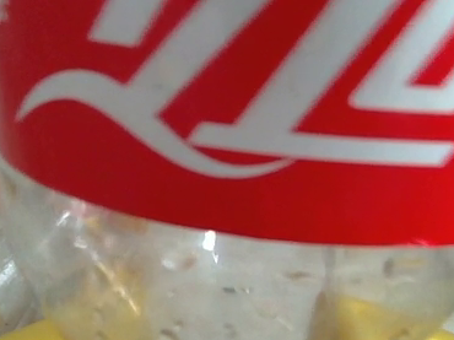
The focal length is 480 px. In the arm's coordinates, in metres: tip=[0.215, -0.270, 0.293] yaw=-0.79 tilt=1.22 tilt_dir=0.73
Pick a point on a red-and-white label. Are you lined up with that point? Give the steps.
Red-and-white label: pixel (263, 43)
Spot straight below the gripper: (230, 322)
Gap right in the image ≈ -0.006 m, ignoring height (the point only appears right of the landing spot because of the viewpoint)
Gap up in the image ≈ -0.002 m
Image right, in the arm's axes = (cos(yaw), sin(yaw)) = (cos(-0.79), sin(-0.79)) = (0.704, -0.710)
Image up, in the arm's axes = (-sin(yaw), cos(yaw)) = (0.710, 0.704)
Move = gap right × image right + gap up × image up = -0.006 × (0.704, -0.710) + (-0.002) × (0.710, 0.704) = (-0.006, 0.003) m
New position = tip + move = (0.215, -0.270) + (-0.006, 0.003) = (0.209, -0.267) m
Length of the move = √((-0.006)² + 0.003²) = 0.007 m
Lined up (within 0.02 m)? 0.007 < 0.02, so yes
